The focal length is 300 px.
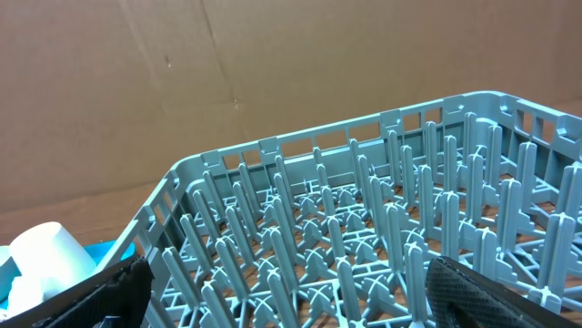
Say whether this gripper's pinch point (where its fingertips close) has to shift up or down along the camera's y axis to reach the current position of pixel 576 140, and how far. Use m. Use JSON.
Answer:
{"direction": "up", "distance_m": 0.058}

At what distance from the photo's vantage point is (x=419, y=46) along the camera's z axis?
0.530m

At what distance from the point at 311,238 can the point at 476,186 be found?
20.2 cm

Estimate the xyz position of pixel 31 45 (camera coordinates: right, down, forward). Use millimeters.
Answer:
(-491, -224, 558)

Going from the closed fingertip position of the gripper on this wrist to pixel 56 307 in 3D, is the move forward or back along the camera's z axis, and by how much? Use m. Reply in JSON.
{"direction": "back", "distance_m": 0.034}

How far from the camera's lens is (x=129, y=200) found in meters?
0.624

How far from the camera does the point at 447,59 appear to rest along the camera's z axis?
0.537 metres

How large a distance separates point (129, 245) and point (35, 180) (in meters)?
0.593

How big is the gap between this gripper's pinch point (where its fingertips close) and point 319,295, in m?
0.217

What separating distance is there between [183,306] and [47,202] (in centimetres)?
62.3

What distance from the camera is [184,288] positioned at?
1.009ft

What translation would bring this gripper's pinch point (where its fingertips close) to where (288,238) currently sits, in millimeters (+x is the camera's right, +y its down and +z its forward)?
(1, 53, 249)

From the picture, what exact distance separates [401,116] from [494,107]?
0.125 metres

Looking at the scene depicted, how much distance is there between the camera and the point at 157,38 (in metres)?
0.542

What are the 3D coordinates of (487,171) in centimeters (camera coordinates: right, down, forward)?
(26.8, 1.2, 39.4)

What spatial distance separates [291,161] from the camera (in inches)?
18.20

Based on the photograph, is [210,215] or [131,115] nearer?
[210,215]

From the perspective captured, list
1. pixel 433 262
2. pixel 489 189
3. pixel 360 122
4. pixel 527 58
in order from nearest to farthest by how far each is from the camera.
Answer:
pixel 433 262 → pixel 489 189 → pixel 360 122 → pixel 527 58

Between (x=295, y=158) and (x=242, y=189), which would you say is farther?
(x=295, y=158)

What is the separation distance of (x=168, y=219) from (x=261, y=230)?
131 millimetres

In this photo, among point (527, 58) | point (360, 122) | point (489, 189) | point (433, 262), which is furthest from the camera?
point (527, 58)

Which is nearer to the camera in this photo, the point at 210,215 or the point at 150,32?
the point at 210,215

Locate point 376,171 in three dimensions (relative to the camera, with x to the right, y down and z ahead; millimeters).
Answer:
(140, 14, 468)

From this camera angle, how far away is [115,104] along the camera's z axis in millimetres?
602

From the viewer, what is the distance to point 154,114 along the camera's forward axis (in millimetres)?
608

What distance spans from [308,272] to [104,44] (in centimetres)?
55.3

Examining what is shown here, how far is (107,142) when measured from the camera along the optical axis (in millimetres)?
641
